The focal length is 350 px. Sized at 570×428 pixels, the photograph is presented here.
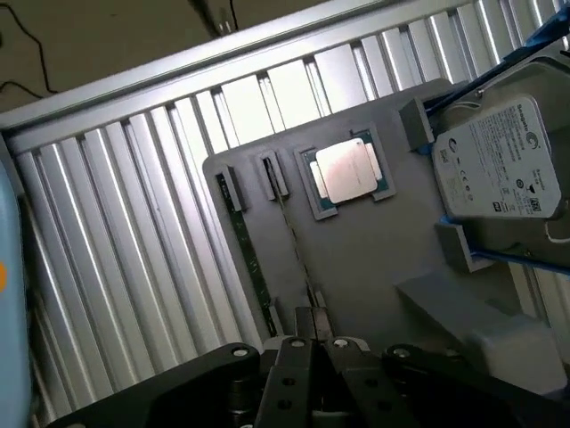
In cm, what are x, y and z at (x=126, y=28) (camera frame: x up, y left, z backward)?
(61.1, 50.9, -112.2)

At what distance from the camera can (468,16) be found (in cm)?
27.7

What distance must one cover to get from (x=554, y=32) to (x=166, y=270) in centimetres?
28.2

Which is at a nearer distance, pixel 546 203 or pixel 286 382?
pixel 286 382

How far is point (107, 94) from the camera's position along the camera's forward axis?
285 millimetres

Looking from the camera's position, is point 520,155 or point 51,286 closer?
point 520,155

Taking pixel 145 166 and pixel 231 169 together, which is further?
pixel 145 166

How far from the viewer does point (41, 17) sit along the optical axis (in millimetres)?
1141

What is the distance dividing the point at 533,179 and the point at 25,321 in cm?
34.9

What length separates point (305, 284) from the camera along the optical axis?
0.917 ft

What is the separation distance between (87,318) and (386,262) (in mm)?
255

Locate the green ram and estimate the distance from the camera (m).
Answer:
[252, 258], 0.271 m

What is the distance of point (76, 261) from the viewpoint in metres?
0.29

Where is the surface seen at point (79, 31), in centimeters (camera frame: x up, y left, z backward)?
(60.8, 66.8, -113.1)

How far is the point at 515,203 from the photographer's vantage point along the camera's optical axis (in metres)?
0.18

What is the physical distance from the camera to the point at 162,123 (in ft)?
0.94

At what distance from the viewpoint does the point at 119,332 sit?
296mm

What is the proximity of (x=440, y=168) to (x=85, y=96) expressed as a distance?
28.6 centimetres
